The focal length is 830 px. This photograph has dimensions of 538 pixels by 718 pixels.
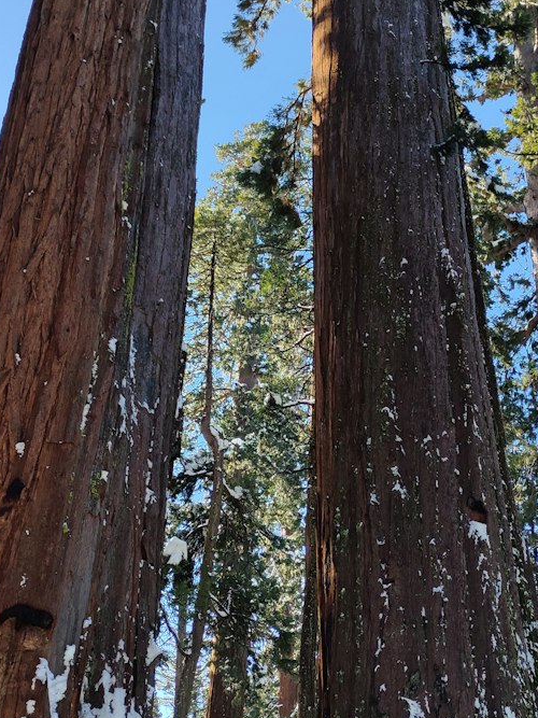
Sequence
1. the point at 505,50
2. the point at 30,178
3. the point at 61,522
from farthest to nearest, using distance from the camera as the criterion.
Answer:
the point at 505,50 → the point at 30,178 → the point at 61,522

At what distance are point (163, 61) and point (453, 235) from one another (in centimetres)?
174

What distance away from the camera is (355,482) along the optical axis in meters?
3.80

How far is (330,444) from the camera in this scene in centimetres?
405

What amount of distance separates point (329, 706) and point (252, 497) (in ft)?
34.8

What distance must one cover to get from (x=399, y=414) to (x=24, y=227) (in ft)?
6.05

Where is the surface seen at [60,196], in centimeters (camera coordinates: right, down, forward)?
(-77, -60, 307)

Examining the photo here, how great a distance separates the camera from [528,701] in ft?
11.2

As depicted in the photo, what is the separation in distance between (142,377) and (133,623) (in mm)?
937

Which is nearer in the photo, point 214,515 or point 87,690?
point 87,690

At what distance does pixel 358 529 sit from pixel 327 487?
1.19 ft

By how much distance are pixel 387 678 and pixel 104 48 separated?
2.80 meters

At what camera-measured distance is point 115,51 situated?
3418mm

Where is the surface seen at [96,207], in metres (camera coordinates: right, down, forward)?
(-0.64, -0.57, 3.10)

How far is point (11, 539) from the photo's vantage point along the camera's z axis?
8.32 ft

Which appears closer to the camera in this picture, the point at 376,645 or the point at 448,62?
the point at 376,645

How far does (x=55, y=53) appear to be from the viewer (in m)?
3.37

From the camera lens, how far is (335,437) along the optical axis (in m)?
4.03

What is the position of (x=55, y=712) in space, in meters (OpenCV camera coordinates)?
(-0.62, 1.03, 2.45)

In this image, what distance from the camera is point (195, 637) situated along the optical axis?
11.4 m

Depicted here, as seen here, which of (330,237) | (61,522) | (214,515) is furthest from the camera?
(214,515)

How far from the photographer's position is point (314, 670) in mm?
3695
